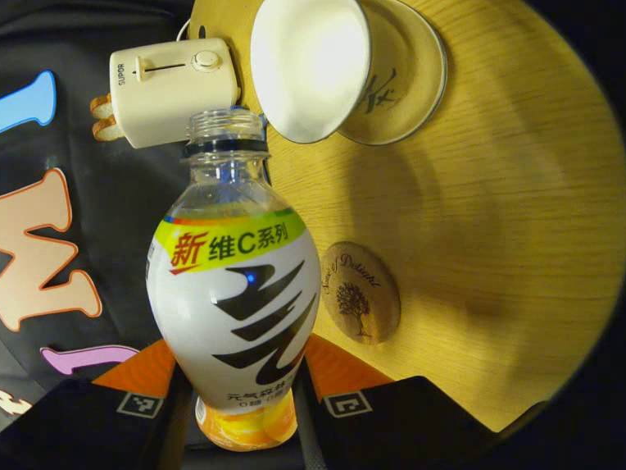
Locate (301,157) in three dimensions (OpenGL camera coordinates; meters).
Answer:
(-0.008, 0.078, -0.223)

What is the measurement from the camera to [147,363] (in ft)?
0.26

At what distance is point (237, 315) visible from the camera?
66 mm

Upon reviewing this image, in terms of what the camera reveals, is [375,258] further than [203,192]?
Yes

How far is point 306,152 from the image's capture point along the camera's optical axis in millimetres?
214

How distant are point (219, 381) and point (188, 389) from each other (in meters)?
0.03

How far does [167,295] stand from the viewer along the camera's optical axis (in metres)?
0.07

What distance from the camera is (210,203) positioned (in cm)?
7.0

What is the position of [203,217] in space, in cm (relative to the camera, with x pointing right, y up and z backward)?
(-3.0, 0.5, -6.7)

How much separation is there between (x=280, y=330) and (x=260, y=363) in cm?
1.6

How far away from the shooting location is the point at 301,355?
90 mm

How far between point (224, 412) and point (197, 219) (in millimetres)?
97

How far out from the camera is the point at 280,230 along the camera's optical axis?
0.239 ft

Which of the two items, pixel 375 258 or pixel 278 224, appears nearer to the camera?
pixel 278 224

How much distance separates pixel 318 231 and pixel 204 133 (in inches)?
6.78

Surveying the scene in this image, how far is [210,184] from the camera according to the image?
0.07 metres
